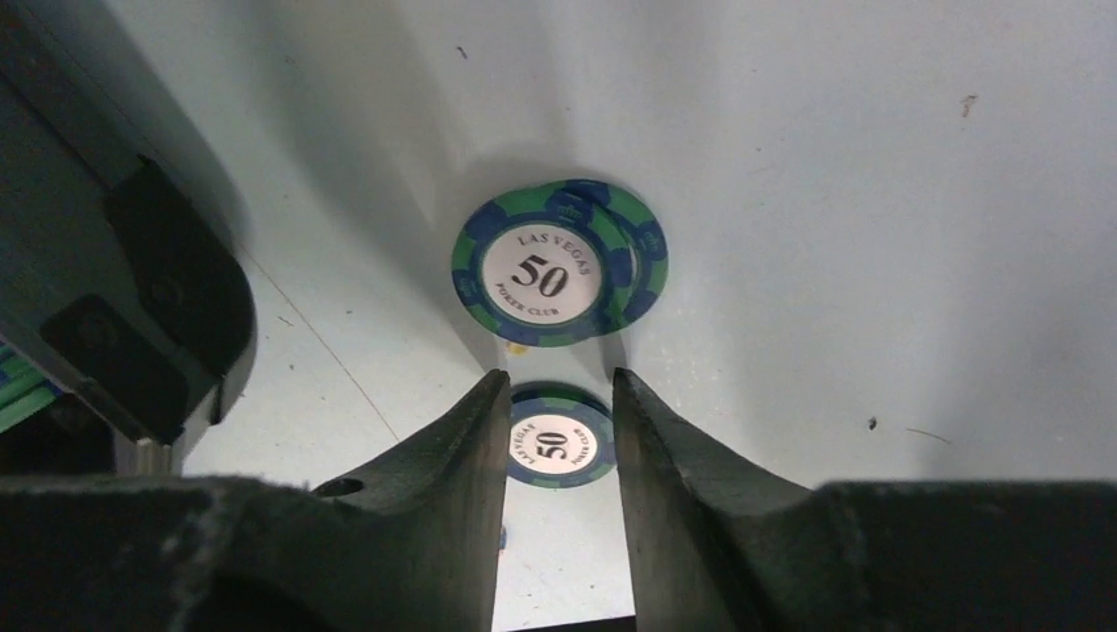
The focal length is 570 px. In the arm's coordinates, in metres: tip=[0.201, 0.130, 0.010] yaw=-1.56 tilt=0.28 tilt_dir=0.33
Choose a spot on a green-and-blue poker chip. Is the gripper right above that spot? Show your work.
Green-and-blue poker chip: at (560, 447)
Spot straight below the gripper: (562, 377)
Offset right in the image ≈ 0.000 m
Offset up in the image ≈ -0.026 m
Image right, in the arm's axes = (cos(yaw), sin(yaw)) = (cos(-1.56), sin(-1.56)) = (0.011, -1.000)
Image up, in the arm's axes = (-sin(yaw), cos(yaw)) = (1.000, 0.011)
Move = offset right * image right + offset up * image up = 0.000 * (0.011, -1.000) + (-0.026) * (1.000, 0.011) = (-0.026, 0.000) m
Goal = tip + move = (0.201, 0.130) + (-0.026, 0.000) = (0.175, 0.130) m
Length of the move = sqrt((-0.026)^2 + 0.000^2) = 0.026 m
Lined up (within 0.02 m)? 0.026 >= 0.02, so no
